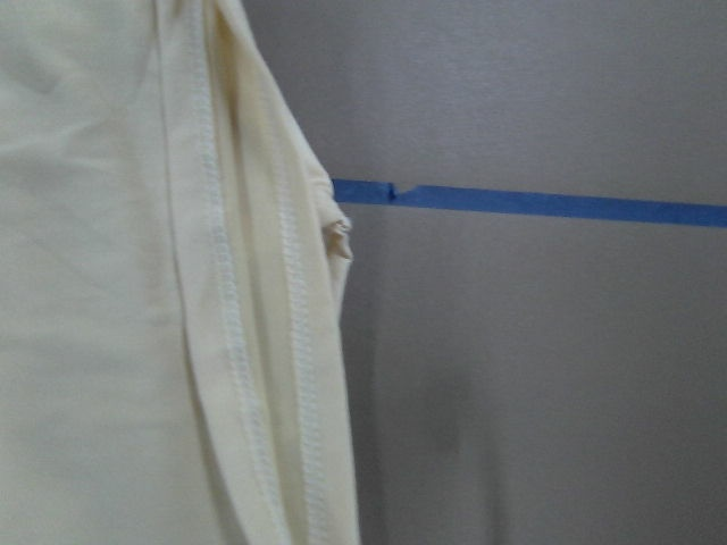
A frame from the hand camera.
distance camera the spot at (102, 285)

About 196 mm.

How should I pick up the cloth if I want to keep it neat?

Grip it gently by its stitched edge and lift slowly so the folds don't bunch up.

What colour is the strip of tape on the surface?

The strip of tape is blue.

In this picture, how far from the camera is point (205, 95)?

About 209 mm from the camera.

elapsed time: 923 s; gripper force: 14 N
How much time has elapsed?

The elapsed time is 923 seconds.

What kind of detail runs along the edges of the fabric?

Lines of zigzag-like stitching

